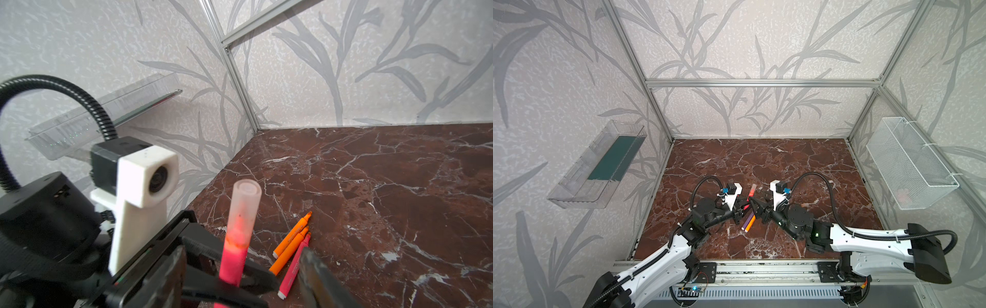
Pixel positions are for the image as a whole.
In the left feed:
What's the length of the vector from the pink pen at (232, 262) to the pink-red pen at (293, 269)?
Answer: About 0.26 m.
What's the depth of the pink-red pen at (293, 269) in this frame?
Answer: About 0.31 m.
